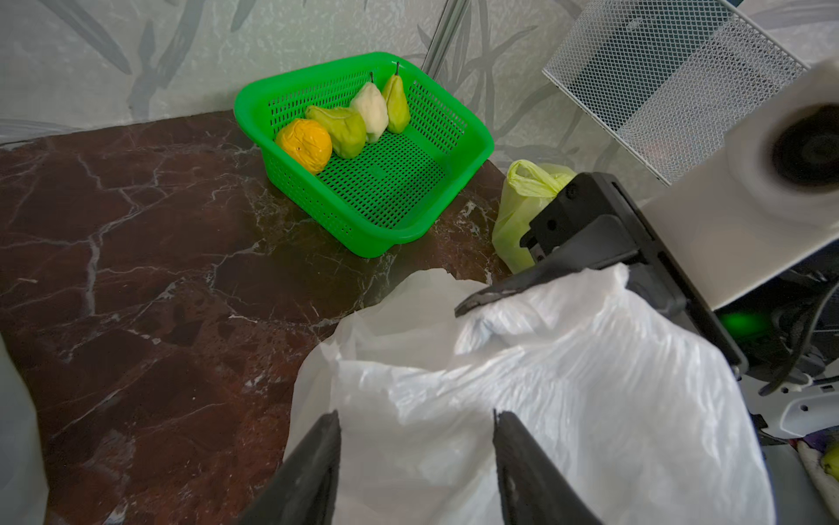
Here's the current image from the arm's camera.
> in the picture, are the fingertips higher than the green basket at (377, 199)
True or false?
false
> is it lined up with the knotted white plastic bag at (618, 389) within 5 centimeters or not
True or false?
false
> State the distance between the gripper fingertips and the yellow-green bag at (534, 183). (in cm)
40.9 centimeters
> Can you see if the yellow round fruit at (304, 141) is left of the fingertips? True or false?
true
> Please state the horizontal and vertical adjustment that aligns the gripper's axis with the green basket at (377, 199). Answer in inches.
left: 2.5 inches and down: 1.7 inches
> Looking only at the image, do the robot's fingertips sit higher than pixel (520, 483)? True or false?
true
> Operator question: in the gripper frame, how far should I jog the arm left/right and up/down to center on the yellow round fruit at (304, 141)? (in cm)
left: 14.9 centimeters and up: 4.5 centimeters
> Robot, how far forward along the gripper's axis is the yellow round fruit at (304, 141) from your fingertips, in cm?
35.0 centimeters
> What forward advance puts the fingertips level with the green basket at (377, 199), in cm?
39.8 centimeters
